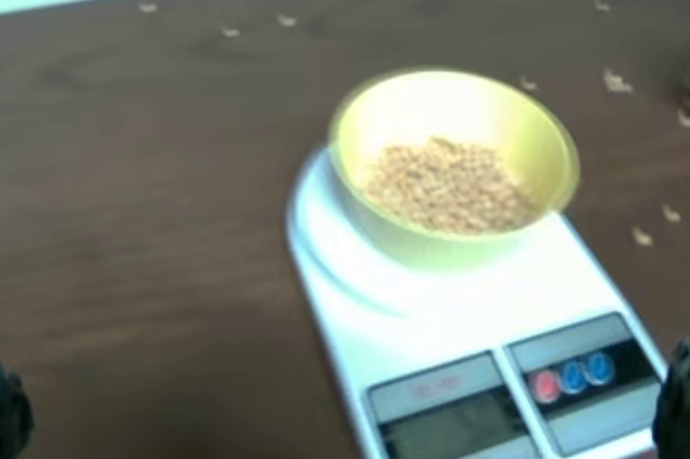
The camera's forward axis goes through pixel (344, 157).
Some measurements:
With the camera at the origin and axes x right, y down, z forward, what are the coordinates of the display in centimetres?
[4.0, 12.3, 29.9]
